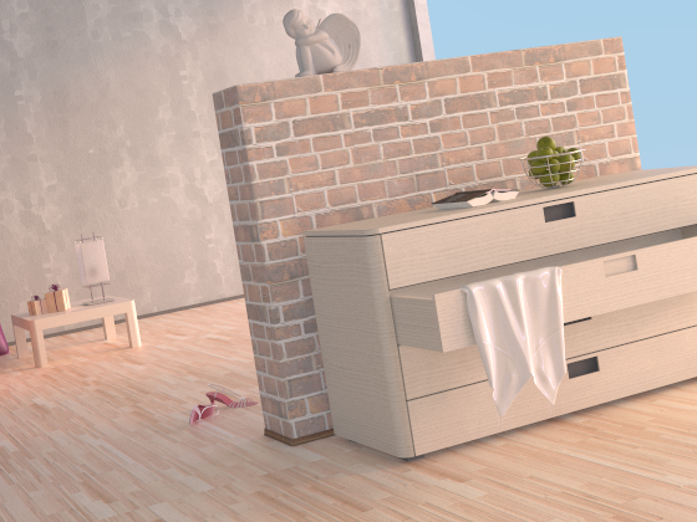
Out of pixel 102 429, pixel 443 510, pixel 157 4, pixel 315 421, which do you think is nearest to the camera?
pixel 443 510

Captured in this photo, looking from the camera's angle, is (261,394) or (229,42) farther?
(229,42)

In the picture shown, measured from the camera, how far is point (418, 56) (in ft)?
25.0

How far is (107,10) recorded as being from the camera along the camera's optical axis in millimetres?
6628

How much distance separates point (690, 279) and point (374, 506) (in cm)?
108

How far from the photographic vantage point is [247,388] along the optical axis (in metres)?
4.15

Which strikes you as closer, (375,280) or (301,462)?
(375,280)

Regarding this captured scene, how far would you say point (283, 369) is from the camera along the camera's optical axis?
10.5 feet

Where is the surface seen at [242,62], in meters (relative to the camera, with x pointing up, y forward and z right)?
(1.28, 7.05, -0.69)

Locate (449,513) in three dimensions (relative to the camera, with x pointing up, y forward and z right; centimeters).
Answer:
(-55, 248, 22)

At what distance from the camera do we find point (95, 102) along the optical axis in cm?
660

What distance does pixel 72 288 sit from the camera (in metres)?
6.56

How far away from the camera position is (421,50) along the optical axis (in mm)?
7562

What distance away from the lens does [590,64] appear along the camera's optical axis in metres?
3.71

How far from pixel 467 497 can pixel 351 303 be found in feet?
2.09

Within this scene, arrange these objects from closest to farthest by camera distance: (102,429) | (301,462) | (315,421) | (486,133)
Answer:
(301,462) < (315,421) < (486,133) < (102,429)

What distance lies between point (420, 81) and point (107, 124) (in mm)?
3659

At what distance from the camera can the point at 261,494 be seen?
2.81 metres

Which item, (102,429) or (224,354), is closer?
(102,429)

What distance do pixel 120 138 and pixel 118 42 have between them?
596 millimetres

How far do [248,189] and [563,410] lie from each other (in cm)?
107

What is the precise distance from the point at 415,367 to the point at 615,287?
550 mm

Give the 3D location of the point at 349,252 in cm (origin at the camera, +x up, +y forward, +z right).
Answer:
(2, 293, 0)
